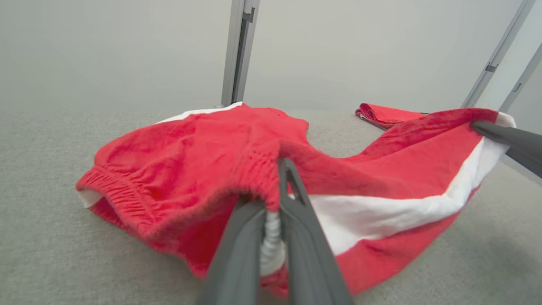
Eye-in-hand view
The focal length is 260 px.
Which of the point at column 321, row 140 and the point at column 37, row 77 is the camera farther from?

The point at column 37, row 77.

How far is the point at column 400, row 79 from me, looking through this camera?

Roughly 0.957 m.

Work out how far the point at column 9, row 173 is from the camera's viewpoint.

Roughly 0.211 m.

Depth ordering question: the point at column 531, row 67 in front of the point at column 186, row 35 relative to the camera? Write 1 for yes and 0 for no.

0

Along the viewing direction, how far away is the point at column 485, row 200?

Roughly 0.326 m.

